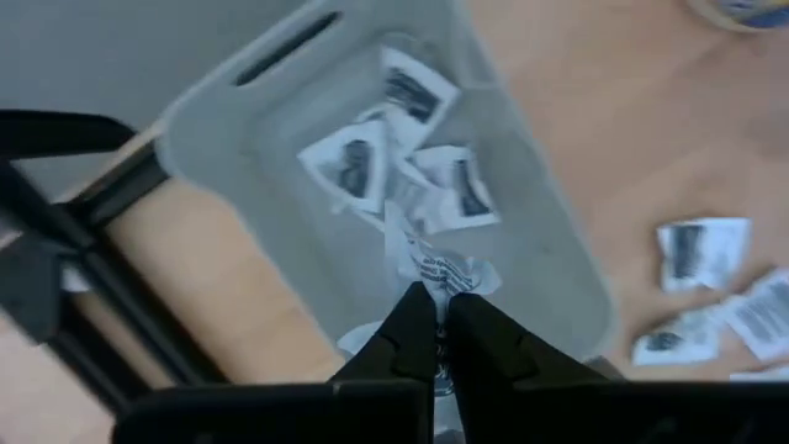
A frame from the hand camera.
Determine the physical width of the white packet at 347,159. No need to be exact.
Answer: About 0.05 m.
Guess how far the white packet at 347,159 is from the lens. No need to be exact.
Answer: About 0.24 m.
